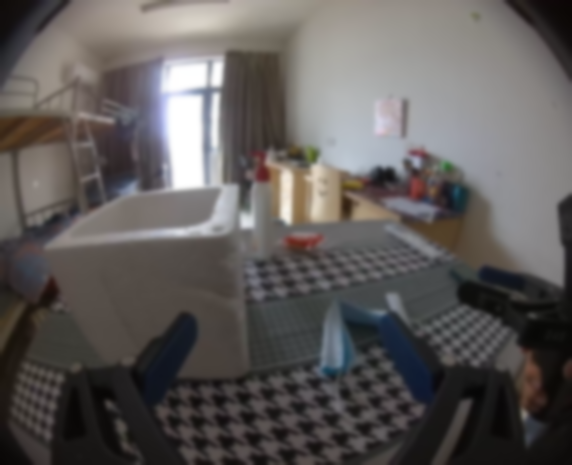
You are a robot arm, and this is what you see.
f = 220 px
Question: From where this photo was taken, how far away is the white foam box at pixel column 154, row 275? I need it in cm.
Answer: The camera sees the white foam box at pixel column 154, row 275 at a depth of 12.7 cm.

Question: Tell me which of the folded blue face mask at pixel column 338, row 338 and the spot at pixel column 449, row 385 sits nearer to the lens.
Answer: Comparing how far the folded blue face mask at pixel column 338, row 338 and the spot at pixel column 449, row 385 are from the camera, the nearer is the spot at pixel column 449, row 385.

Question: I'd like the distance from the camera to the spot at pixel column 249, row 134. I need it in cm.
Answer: The camera sees the spot at pixel column 249, row 134 at a depth of 333.3 cm.

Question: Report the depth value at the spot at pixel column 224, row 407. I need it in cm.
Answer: Relative to the camera, the spot at pixel column 224, row 407 sits at a depth of 16.6 cm.

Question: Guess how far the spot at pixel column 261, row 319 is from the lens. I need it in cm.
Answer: In camera coordinates, the spot at pixel column 261, row 319 has a depth of 28.2 cm.

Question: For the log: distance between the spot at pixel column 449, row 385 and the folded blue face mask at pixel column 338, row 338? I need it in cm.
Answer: The straight-line distance between the spot at pixel column 449, row 385 and the folded blue face mask at pixel column 338, row 338 is 17.6 cm.

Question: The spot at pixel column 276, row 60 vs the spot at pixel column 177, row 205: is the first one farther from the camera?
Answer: yes

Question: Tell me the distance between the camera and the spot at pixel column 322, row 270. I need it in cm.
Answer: Measured from the camera, the spot at pixel column 322, row 270 is 39.4 cm away.

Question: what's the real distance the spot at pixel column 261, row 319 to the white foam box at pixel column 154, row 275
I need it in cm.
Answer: The vector from the spot at pixel column 261, row 319 to the white foam box at pixel column 154, row 275 has a length of 18.1 cm.

